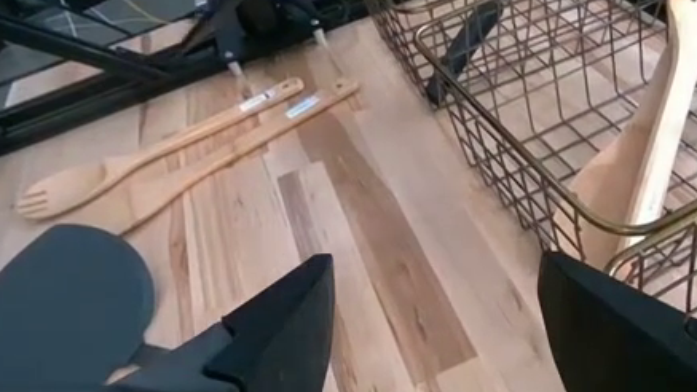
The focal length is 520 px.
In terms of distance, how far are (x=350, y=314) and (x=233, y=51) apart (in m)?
0.378

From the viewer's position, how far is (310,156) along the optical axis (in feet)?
1.576

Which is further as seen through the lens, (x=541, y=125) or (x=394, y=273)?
(x=541, y=125)

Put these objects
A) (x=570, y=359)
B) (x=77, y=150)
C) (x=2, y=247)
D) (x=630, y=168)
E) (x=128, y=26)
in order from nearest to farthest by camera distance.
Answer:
(x=570, y=359) → (x=630, y=168) → (x=2, y=247) → (x=77, y=150) → (x=128, y=26)

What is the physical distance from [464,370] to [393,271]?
0.089 meters

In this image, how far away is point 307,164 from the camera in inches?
18.63

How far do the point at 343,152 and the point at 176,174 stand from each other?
165 millimetres

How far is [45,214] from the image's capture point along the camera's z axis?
518mm

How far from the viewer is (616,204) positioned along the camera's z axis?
0.324m

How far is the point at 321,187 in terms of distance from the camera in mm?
449

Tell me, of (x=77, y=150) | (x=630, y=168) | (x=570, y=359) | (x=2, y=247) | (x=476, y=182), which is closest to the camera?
(x=570, y=359)

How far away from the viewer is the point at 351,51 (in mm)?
583

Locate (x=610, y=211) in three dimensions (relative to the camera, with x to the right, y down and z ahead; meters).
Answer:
(0.172, 0.010, 0.324)

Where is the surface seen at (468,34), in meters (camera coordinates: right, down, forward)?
(0.117, -0.157, 0.489)

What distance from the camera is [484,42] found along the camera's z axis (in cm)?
51.4

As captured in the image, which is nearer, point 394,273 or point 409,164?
point 394,273

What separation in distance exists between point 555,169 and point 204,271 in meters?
0.287

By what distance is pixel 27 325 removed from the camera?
1.241ft

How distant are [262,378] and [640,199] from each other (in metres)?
0.313

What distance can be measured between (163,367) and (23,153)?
0.655 meters

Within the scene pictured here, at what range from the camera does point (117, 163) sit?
0.542 meters

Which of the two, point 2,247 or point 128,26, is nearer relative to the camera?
point 2,247

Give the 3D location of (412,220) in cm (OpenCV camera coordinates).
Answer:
(5.0, 1.9, 39.7)
